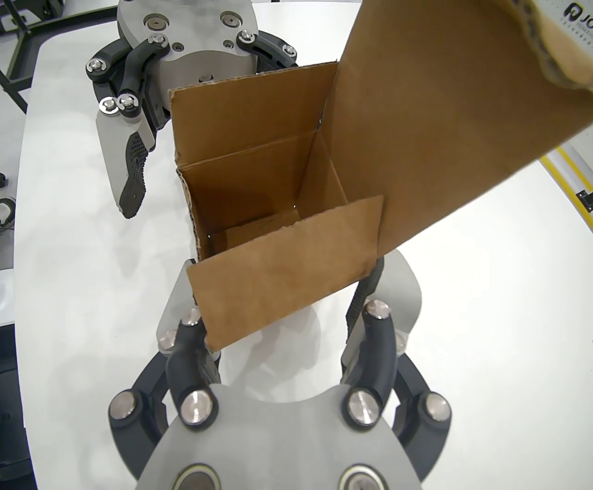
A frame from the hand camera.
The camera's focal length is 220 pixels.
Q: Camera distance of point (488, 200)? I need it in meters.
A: 0.244 m
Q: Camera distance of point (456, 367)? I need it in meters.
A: 0.176 m
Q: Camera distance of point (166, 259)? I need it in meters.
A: 0.181 m
